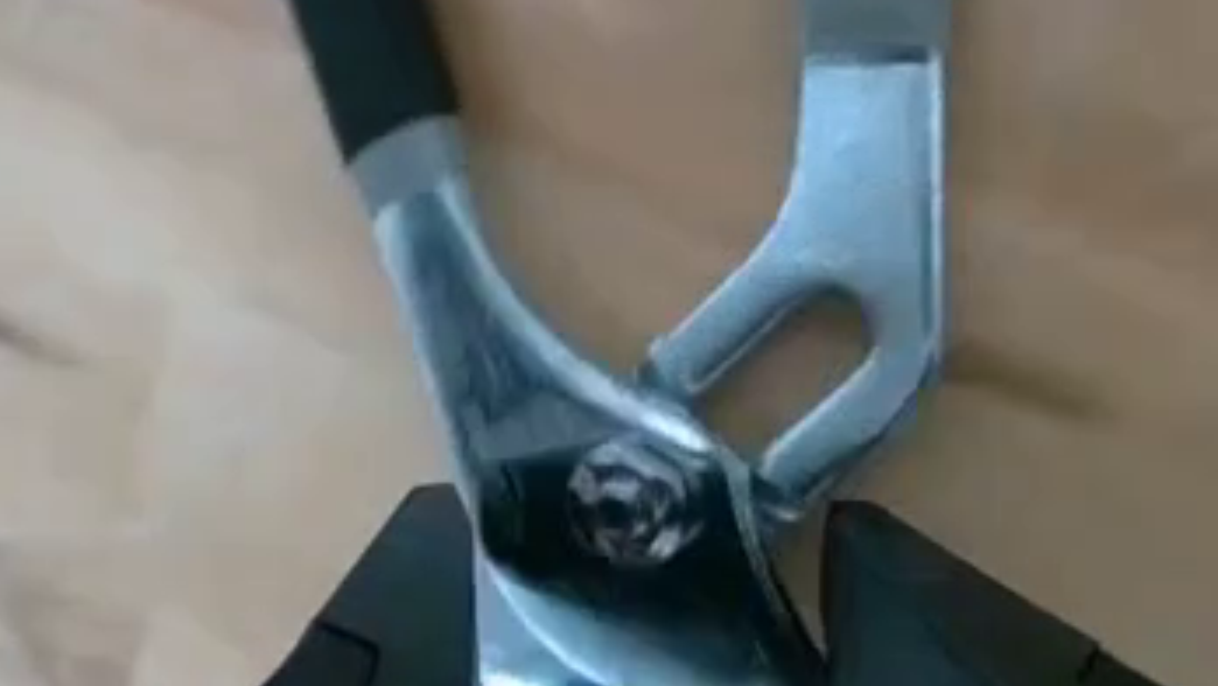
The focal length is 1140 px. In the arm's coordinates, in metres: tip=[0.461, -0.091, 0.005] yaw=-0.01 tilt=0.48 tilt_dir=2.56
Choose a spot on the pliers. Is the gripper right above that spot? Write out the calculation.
Pliers: pixel (642, 498)
Where the gripper would land: (751, 555)
Gap right in the picture ≈ -0.011 m
Gap up in the picture ≈ 0.005 m
Picture right, in the arm's axes = (cos(yaw), sin(yaw)) = (cos(-0.01), sin(-0.01)) = (1.000, -0.010)
Picture up, in the arm's axes = (-sin(yaw), cos(yaw)) = (0.010, 1.000)
Move = gap right × picture right + gap up × picture up = -0.011 × (1.000, -0.010) + 0.005 × (0.010, 1.000) = (-0.011, 0.005) m
New position = tip + move = (0.461, -0.091) + (-0.011, 0.005) = (0.450, -0.086) m
Length of the move = √((-0.011)² + 0.005²) = 0.012 m
Lined up (within 0.02 m)? 0.012 < 0.02, so yes
